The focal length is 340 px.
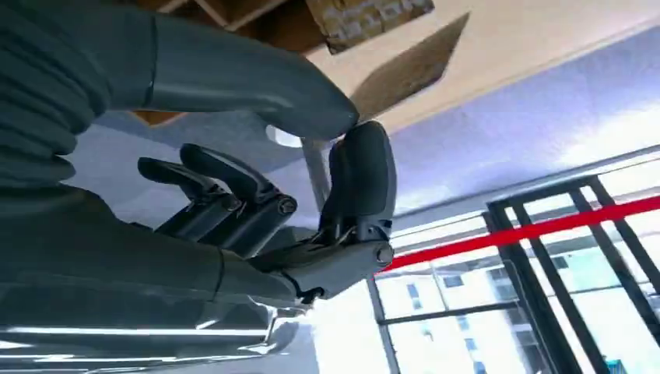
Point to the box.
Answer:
(234, 12)

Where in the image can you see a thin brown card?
(408,69)

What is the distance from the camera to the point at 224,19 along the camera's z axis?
20.2cm
